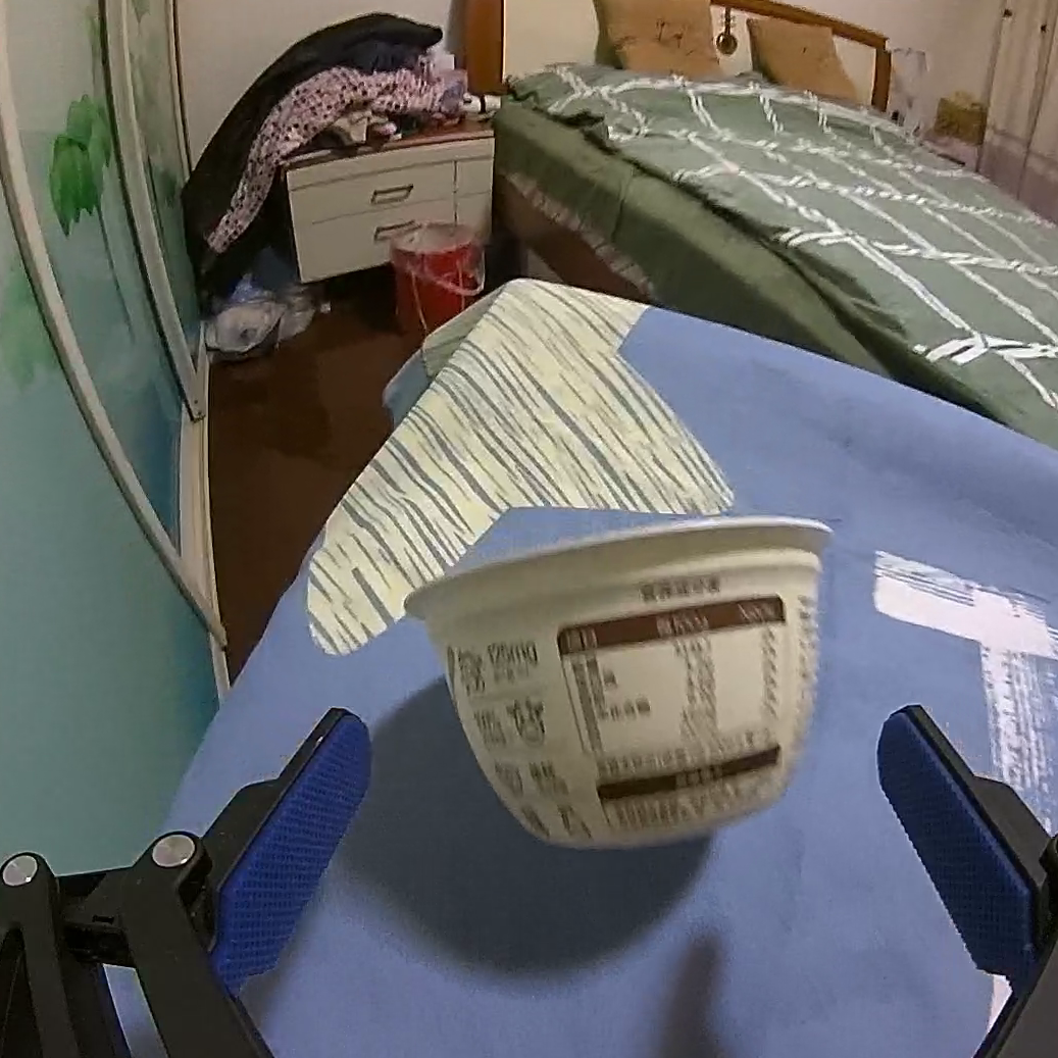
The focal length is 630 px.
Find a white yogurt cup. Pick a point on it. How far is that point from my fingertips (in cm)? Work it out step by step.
Where the fingertips would meet: at (614, 709), depth ≈ 13.1 cm
White yogurt cup: at (633, 681), depth ≈ 9.7 cm
Ahead = object depth - fingertip depth = 9.7 - 13.1 = -3.4 cm
Right of the fingertips ≈ 0.3 cm
Down from the fingertips ≈ -1.4 cm
Distance = √(ahead² + right² + down²) = √((-3.4)² + 0.3² + (-1.4)²) = 3.7 cm
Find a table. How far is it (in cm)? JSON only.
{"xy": [979, 527], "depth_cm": 22.9}
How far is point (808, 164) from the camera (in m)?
1.310
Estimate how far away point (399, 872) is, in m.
0.133
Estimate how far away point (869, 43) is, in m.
1.915
